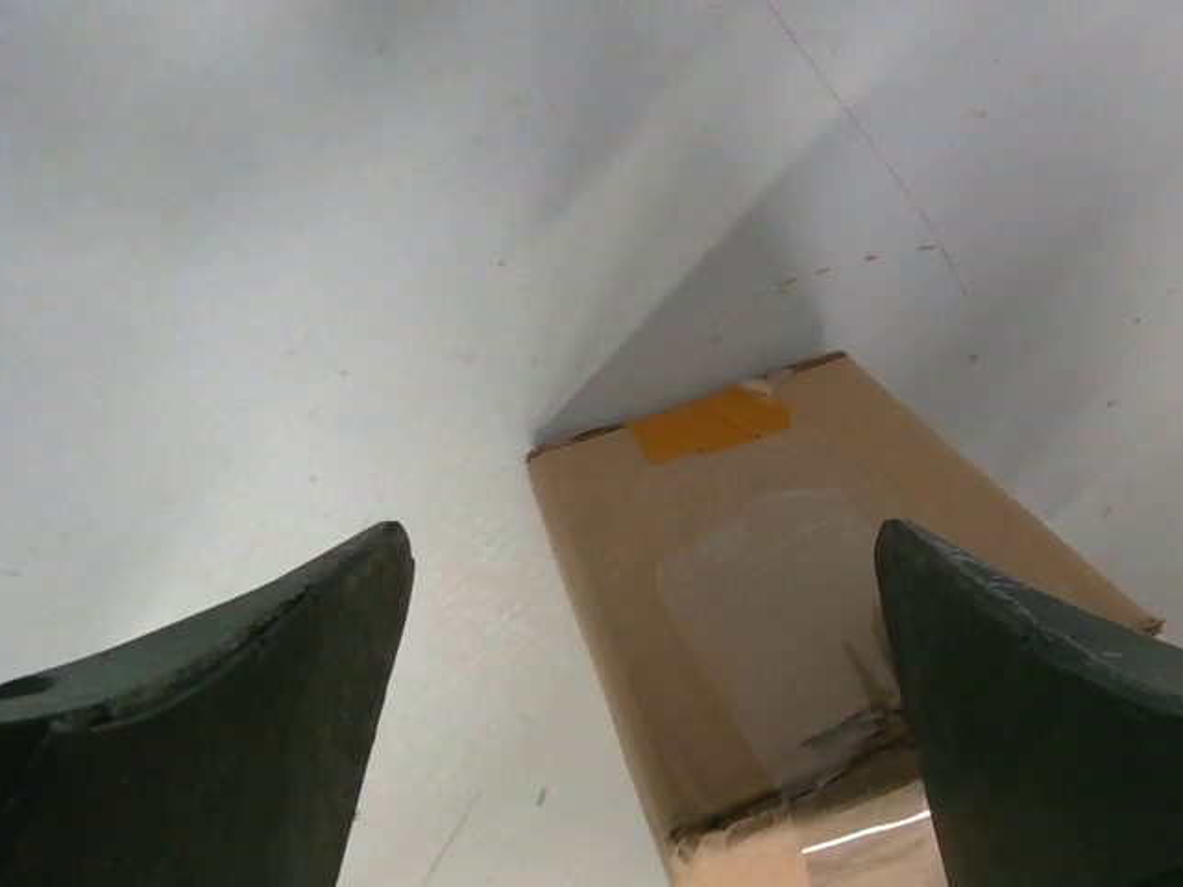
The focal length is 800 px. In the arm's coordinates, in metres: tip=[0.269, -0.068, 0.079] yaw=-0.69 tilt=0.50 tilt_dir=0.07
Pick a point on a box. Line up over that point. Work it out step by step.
Box: pixel (790, 592)
Where the gripper would land: (540, 377)
Offset right in the image ~ 0.031 m
Offset up in the image ~ -0.019 m
Image right, in the arm's axes = (cos(yaw), sin(yaw)) = (cos(-0.69), sin(-0.69)) = (0.771, -0.637)
Image up, in the arm's axes = (-sin(yaw), cos(yaw)) = (0.637, 0.771)
Move = offset right * image right + offset up * image up = 0.031 * (0.771, -0.637) + (-0.019) * (0.637, 0.771) = (0.012, -0.034) m
Goal = tip + move = (0.269, -0.068) + (0.012, -0.034) = (0.281, -0.102) m
Distance to move = sqrt(0.012**2 + (-0.034)**2) = 0.036 m
Lined up already (within 0.02 m)? 0.036 >= 0.02, so no
